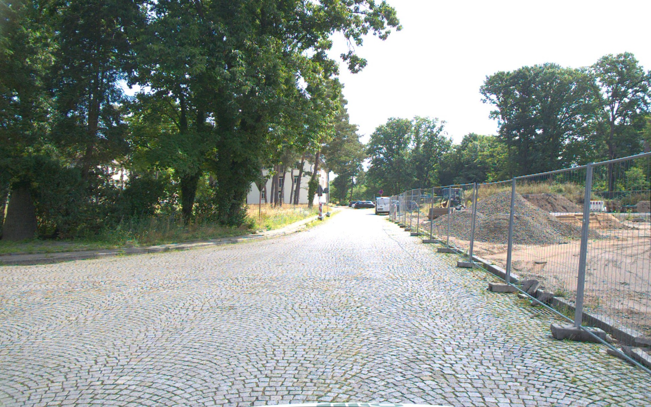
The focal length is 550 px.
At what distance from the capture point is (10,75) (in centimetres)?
2083

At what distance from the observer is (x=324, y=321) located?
7.30 m

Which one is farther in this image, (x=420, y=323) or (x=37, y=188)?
(x=37, y=188)

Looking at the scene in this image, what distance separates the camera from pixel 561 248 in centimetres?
2093

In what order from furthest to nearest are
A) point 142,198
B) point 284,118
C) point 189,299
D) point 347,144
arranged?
1. point 347,144
2. point 284,118
3. point 142,198
4. point 189,299

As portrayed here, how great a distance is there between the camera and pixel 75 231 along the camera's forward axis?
22136mm

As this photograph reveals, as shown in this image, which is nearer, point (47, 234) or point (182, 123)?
point (47, 234)

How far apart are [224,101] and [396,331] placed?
1999 centimetres

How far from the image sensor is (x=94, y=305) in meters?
8.46

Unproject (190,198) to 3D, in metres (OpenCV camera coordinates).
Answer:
(-7.31, -0.09, 28.46)

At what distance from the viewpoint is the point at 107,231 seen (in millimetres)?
20884

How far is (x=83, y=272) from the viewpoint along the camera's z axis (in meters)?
13.2

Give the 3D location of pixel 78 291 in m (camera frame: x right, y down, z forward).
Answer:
(-4.63, 1.59, 10.07)

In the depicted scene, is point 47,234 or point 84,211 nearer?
point 84,211

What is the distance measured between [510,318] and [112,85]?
2029 centimetres

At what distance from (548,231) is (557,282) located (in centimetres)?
1319

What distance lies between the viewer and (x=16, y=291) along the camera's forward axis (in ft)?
33.7

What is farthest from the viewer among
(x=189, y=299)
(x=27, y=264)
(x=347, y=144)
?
(x=347, y=144)

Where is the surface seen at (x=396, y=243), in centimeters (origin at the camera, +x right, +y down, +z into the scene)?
(238, 148, 1985)

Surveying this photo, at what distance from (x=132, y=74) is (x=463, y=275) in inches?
731

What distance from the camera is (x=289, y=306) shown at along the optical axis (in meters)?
8.17

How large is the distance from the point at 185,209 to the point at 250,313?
21.2m

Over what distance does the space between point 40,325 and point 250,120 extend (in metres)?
17.6
